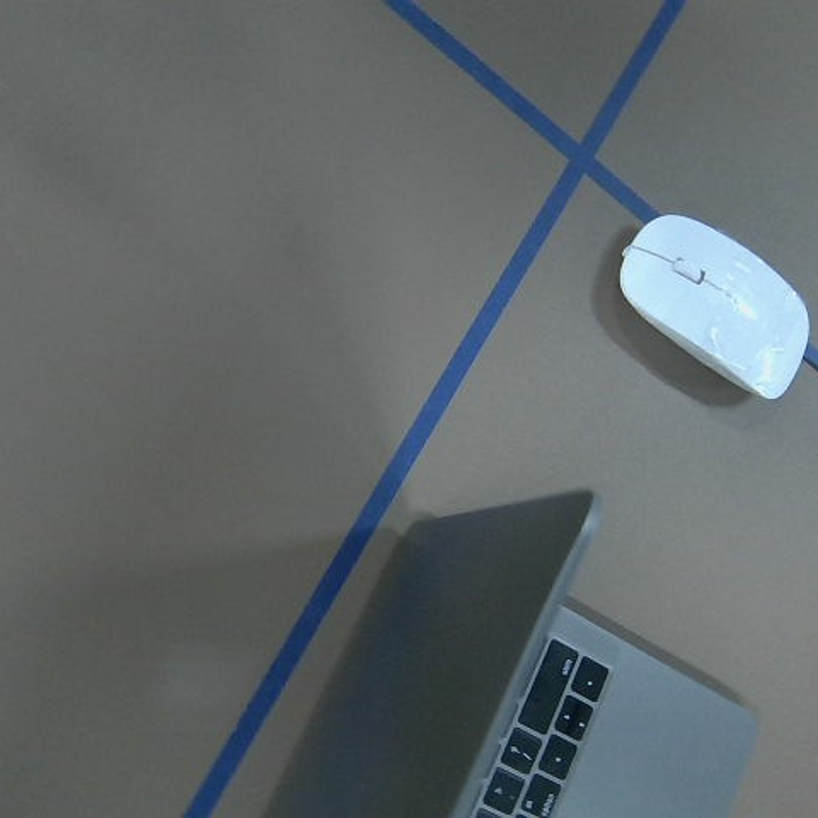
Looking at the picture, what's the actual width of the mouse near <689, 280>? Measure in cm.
5.7 centimetres
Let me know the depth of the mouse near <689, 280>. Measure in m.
0.372 metres
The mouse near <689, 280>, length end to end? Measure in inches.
4.1 inches
